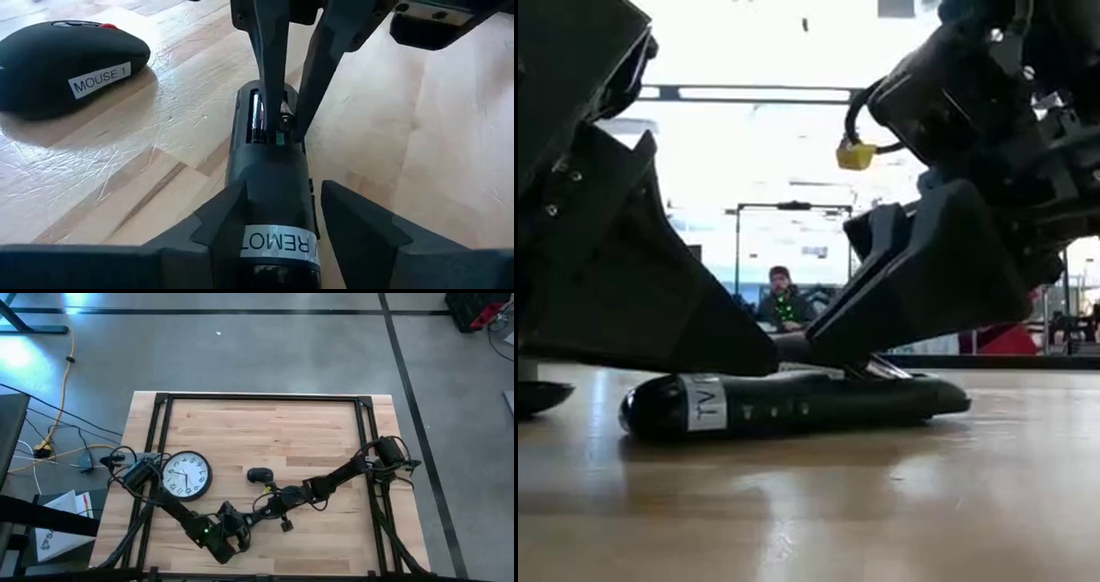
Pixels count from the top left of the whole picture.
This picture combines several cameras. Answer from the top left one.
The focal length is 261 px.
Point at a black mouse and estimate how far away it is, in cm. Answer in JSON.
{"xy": [69, 65], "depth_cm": 15.3}
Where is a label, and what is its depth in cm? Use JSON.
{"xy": [276, 240], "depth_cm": 10.0}
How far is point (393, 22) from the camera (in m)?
0.157
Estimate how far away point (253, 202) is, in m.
0.111
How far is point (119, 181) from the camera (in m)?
0.135
